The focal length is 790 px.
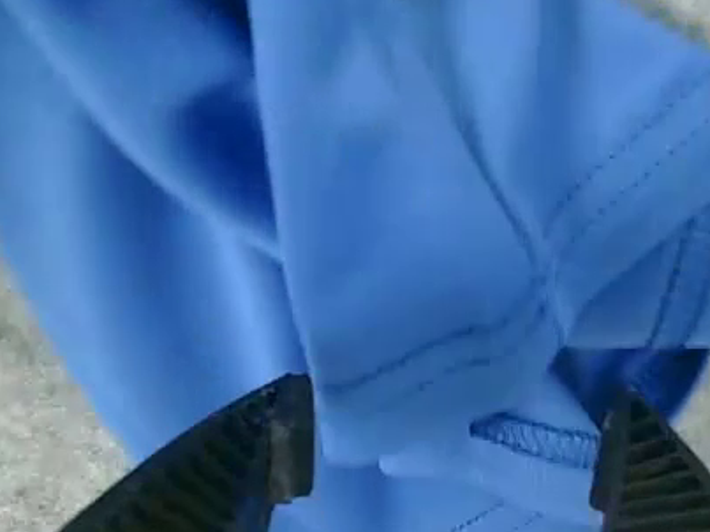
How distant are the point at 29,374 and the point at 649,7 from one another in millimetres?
157

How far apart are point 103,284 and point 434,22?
8.5 cm

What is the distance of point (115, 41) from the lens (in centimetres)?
14.2

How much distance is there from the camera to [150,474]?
101mm

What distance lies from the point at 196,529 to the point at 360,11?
0.089 meters

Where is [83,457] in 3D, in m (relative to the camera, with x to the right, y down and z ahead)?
(-0.068, 0.048, 0.200)

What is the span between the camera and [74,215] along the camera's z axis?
0.159 m

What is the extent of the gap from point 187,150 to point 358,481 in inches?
3.42

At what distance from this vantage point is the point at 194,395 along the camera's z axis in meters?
0.176

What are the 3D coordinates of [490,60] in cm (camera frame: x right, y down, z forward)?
(2.4, -3.7, 14.2)

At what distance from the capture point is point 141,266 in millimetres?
165

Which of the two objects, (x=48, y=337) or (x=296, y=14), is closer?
(x=296, y=14)

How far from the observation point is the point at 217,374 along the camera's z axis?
17.6cm

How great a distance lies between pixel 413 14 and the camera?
0.139 meters

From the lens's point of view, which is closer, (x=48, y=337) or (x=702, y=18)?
(x=702, y=18)

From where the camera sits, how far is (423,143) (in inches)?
5.64

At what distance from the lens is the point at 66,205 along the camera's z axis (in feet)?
0.520

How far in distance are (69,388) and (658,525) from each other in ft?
0.470

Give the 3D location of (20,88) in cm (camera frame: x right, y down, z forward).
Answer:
(-6.3, -3.3, 15.0)

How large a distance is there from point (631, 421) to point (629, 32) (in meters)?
0.070
